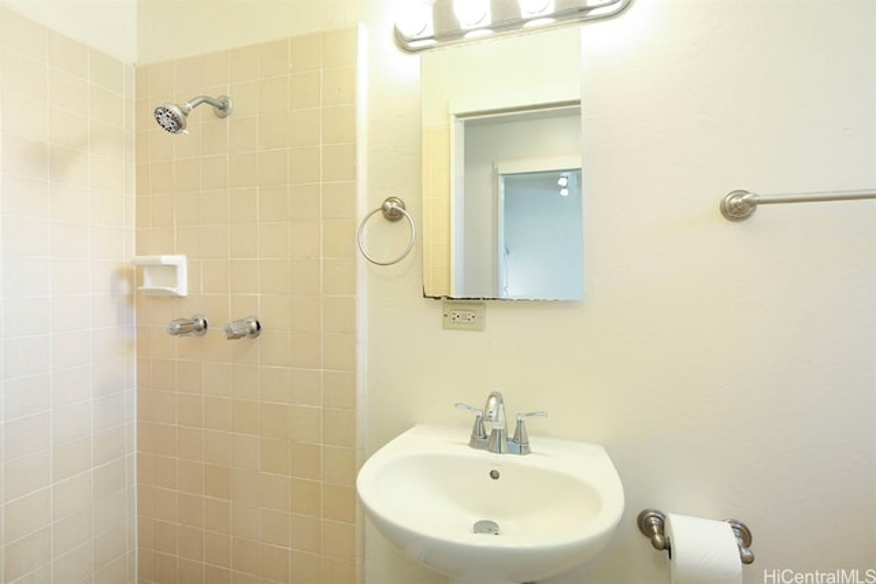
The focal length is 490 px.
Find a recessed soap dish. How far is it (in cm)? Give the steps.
Pixel: (163, 275)
Endpoints: (133, 261), (188, 283)
Size in pixels = sqrt((188 - 133)**2 + (283 - 261)**2) = 59 px
Physical size ~ 16.1 cm
Depth = focal length * physical size / size in pixels = 490 * 16.1 / 59 = 133.7 cm
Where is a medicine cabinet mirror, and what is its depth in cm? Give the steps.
Pixel: (504, 168)
Endpoints: (501, 297), (507, 40)
Size in pixels = sqrt((507 - 501)**2 + (297 - 40)**2) = 257 px
Physical size ~ 59.1 cm
Depth = focal length * physical size / size in pixels = 490 * 59.1 / 257 = 112.7 cm
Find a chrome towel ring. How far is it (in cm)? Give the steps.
Pixel: (390, 215)
Endpoints: (372, 263), (400, 198)
Size in pixels = sqrt((400 - 372)**2 + (263 - 198)**2) = 71 px
Physical size ~ 16.9 cm
Depth = focal length * physical size / size in pixels = 490 * 16.9 / 71 = 116.6 cm
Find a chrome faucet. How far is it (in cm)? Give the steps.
Pixel: (498, 427)
Endpoints: (456, 405), (529, 445)
Size in pixels = sqrt((529 - 456)**2 + (445 - 405)**2) = 83 px
Physical size ~ 17.6 cm
Depth = focal length * physical size / size in pixels = 490 * 17.6 / 83 = 103.9 cm
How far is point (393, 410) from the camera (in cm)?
122.1
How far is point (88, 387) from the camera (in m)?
1.29
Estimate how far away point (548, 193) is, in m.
1.09
